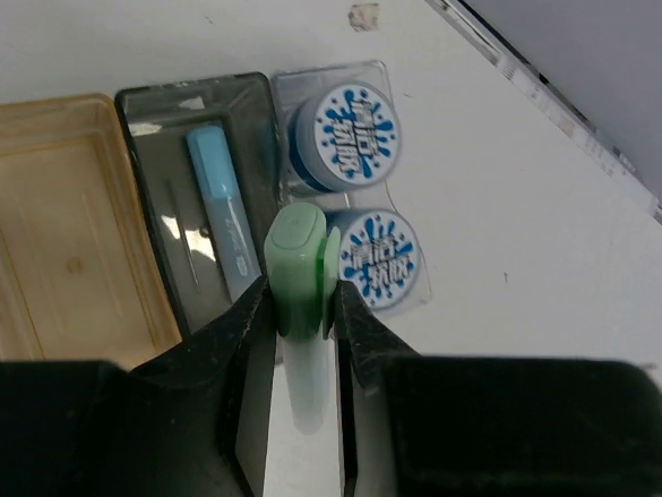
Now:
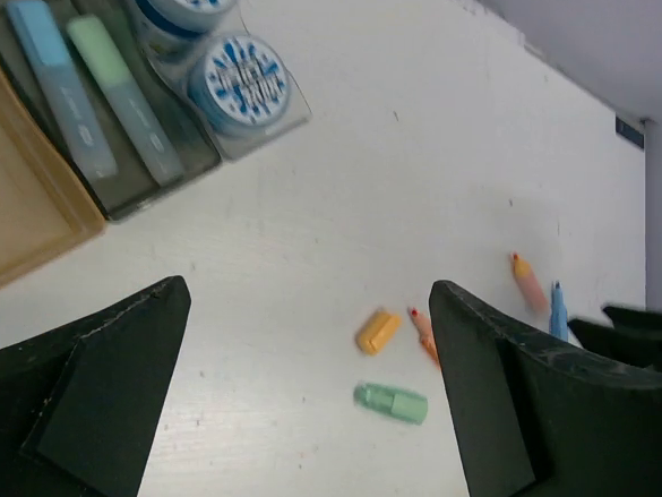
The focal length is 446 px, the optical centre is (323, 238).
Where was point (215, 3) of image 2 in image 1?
[368, 175]
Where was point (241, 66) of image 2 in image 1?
[376, 243]
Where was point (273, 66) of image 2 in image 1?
[407, 245]
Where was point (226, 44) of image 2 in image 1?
[368, 220]
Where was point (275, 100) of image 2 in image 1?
[400, 282]
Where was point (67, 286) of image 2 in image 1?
hidden
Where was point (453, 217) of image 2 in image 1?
hidden
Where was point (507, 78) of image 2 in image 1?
[629, 248]
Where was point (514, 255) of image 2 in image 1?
hidden
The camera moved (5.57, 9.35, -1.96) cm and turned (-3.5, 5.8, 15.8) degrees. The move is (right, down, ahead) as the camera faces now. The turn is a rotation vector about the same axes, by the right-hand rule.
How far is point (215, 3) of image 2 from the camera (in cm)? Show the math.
In image 1: (368, 175)
Lens distortion: small
Without the rotation = (368, 175) rotated by (3.5, -5.8, -15.8) degrees = (301, 144)
Shift in y = 144 - 3 = 141 px
Pixels from centre = 144 - 238 = -94 px
Depth = (focal length × move down - pixels from centre × move ahead) / shift = (446 × 9.35 - (-94) × (-1.96)) / 141 = (4170.1 - 184.24) / 141 = 3985.86 / 141 = 28.3 cm
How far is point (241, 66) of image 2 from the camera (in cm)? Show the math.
In image 1: (376, 243)
Lens distortion: small
Without the rotation = (376, 243) rotated by (3.5, -5.8, -15.8) degrees = (327, 208)
Shift in y = 208 - 66 = 142 px
Pixels from centre = 208 - 238 = -30 px
Depth = (focal length × move down - pixels from centre × move ahead) / shift = (446 × 9.35 - (-30) × (-1.96)) / 142 = (4170.1 - 58.8) / 142 = 4111.3 / 142 = 29.0 cm
